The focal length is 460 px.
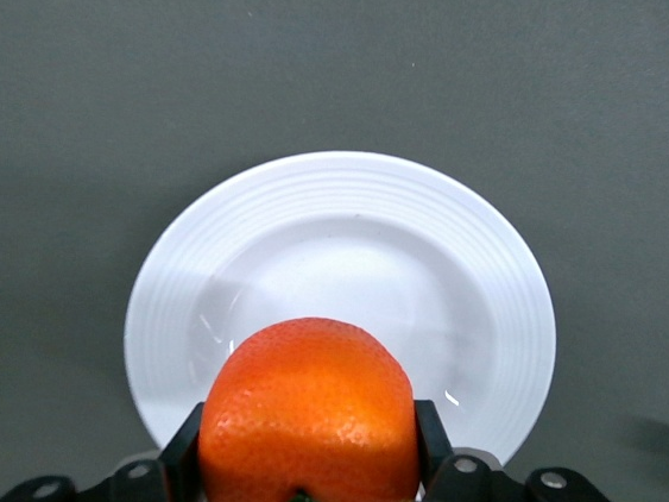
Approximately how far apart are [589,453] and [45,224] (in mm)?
359

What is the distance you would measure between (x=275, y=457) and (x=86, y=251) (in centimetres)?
19.3

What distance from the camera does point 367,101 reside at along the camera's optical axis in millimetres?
231

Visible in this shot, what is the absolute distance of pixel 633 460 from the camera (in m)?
0.295

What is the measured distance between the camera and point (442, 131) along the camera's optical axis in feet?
0.772

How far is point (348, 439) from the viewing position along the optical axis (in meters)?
0.116

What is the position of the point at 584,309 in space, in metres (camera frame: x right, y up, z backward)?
(0.146, -0.035, -0.264)

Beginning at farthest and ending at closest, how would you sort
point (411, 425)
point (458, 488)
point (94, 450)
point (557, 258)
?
point (94, 450)
point (557, 258)
point (411, 425)
point (458, 488)

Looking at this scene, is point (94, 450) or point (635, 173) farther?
point (94, 450)

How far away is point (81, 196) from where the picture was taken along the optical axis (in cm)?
24.6

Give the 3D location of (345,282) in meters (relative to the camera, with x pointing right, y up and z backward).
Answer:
(0.006, -0.017, -0.249)

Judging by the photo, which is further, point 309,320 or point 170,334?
point 170,334

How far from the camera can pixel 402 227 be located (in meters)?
0.227

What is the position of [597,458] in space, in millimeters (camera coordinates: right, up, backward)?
(175, -138, -295)

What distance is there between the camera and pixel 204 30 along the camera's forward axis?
0.730 feet

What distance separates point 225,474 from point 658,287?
0.262 meters

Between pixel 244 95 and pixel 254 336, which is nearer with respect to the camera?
pixel 254 336

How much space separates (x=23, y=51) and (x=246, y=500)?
231mm

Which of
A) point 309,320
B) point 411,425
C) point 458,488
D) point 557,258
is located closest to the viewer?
point 458,488

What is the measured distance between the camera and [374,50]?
0.225 metres

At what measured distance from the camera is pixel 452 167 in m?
0.240

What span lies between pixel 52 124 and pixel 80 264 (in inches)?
2.93

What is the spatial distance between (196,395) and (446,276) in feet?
0.487
